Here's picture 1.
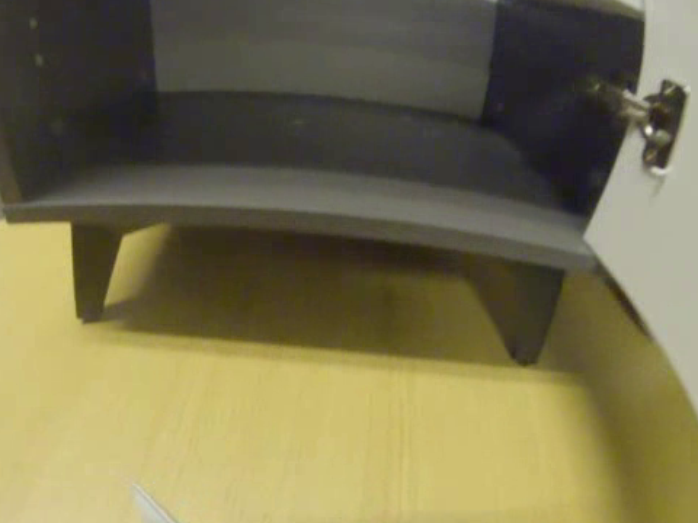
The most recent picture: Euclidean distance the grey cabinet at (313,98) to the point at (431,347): 11.6 in
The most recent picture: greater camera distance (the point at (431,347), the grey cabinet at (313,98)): The grey cabinet at (313,98)
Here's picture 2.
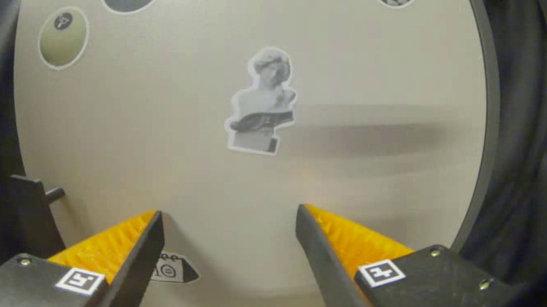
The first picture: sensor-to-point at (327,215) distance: 9.3 in
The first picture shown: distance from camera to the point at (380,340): 12.4 in
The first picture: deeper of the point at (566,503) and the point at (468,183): The point at (468,183)
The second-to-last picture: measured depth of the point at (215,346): 11.3 in
